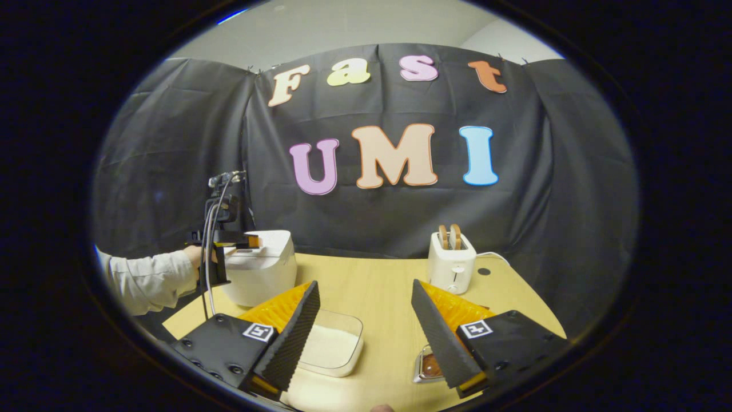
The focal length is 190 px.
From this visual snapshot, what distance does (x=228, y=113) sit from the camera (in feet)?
2.190

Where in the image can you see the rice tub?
(331, 349)

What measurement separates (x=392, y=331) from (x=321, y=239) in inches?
26.76

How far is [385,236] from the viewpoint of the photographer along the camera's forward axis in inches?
34.38

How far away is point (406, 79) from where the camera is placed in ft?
2.187

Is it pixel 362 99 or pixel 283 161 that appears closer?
pixel 362 99

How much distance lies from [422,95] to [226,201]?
0.901m

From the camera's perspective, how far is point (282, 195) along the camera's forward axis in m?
0.924

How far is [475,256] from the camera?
0.449 metres

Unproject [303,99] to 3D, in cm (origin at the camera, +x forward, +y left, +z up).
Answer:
(77.8, 33.9, 67.8)

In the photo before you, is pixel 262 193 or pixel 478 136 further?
pixel 262 193

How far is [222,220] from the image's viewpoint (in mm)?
326

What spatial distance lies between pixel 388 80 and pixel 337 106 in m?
0.299

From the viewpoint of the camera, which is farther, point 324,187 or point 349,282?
point 324,187

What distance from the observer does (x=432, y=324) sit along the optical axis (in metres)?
0.088

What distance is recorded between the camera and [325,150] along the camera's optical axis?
2.706 feet

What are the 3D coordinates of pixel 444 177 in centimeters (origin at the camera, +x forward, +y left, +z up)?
(75.1, -34.8, 16.8)

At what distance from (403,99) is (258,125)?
2.695ft

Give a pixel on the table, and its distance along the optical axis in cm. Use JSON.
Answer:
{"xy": [377, 286], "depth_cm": 57.8}
